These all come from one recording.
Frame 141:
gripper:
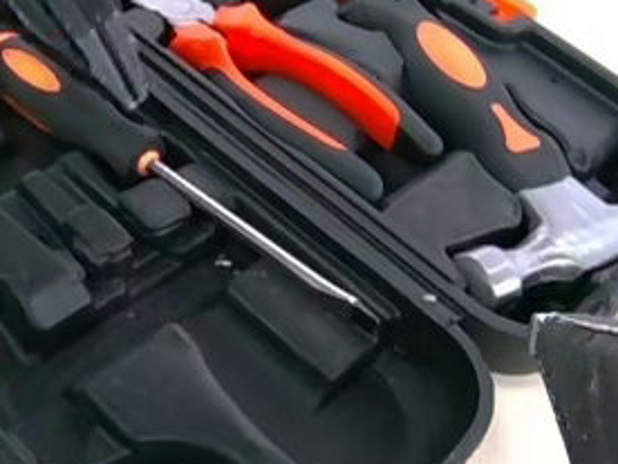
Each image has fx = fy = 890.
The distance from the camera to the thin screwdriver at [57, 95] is 29.8 centimetres.
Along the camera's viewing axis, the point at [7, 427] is 22.8 centimetres out.
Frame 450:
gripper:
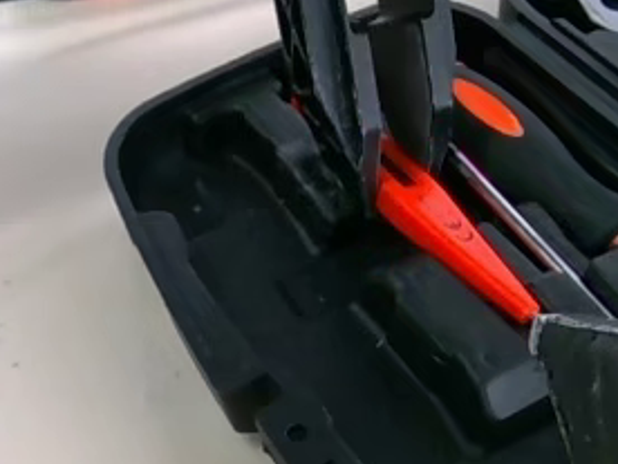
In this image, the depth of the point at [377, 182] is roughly 25.7 centimetres.
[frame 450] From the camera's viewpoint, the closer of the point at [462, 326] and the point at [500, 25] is the point at [462, 326].
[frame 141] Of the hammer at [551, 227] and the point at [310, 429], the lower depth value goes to the point at [310, 429].
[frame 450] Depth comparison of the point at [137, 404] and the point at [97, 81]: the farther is the point at [97, 81].
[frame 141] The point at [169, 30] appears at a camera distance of 34.3 centimetres.
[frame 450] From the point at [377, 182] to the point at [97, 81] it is 12.7 centimetres.
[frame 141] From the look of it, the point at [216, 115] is 30.5 centimetres from the camera.
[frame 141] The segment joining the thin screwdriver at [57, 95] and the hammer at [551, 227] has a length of 17.1 centimetres.
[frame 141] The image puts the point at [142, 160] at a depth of 28.8 centimetres.
